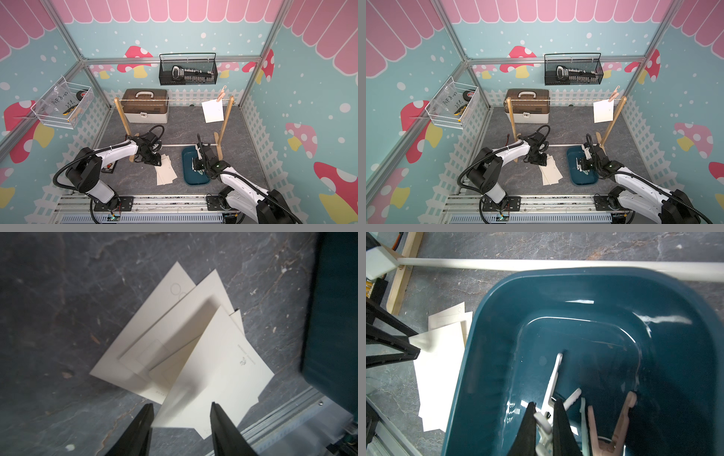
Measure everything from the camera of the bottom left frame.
Query: tool tip to the top card near (218,367), in tool frame
Roughly is fine. Tell me briefly.
Result: It needs 35 mm right, 15 mm up and 30 mm forward.
